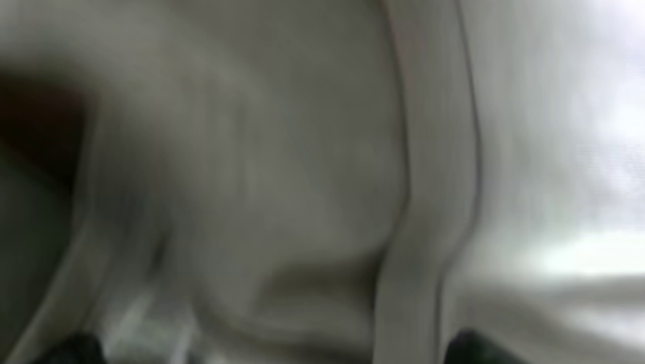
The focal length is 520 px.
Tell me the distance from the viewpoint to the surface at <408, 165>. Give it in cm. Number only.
11.0
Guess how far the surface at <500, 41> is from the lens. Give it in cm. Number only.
10.7
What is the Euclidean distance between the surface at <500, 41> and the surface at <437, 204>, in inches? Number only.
1.4
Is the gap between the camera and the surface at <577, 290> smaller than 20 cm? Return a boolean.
true
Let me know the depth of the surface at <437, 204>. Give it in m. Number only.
0.111
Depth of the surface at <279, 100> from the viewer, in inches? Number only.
4.1
